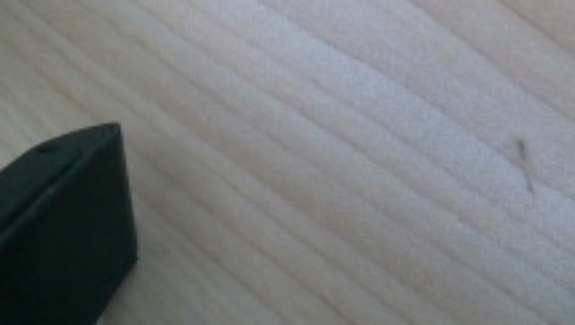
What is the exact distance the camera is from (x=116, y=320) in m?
0.104

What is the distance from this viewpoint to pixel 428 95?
0.108 meters

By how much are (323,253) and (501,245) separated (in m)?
0.030

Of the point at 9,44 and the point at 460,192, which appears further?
the point at 9,44

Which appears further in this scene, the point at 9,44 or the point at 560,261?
the point at 9,44

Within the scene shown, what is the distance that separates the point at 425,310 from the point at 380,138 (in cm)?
3.1

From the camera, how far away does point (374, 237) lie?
101mm

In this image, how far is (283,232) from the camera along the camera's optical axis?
0.104 m

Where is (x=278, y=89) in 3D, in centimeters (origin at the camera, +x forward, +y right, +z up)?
(11.2, -0.1, 1.4)

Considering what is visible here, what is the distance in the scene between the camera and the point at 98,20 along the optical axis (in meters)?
0.122

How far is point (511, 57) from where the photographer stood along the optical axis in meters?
0.109

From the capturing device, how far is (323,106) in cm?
11.0

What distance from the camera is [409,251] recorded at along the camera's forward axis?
0.328 ft

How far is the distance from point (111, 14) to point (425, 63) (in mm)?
65

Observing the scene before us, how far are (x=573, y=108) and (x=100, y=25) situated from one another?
0.311 ft

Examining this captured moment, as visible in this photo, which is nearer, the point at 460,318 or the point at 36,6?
the point at 460,318

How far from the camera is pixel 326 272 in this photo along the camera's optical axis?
0.101 meters

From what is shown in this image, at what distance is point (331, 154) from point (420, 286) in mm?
28

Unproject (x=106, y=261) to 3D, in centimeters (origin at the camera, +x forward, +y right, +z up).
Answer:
(8.4, -2.4, -1.3)

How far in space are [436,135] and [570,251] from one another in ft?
0.100

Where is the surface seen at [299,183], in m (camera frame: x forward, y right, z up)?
(0.107, 0.003, -0.004)
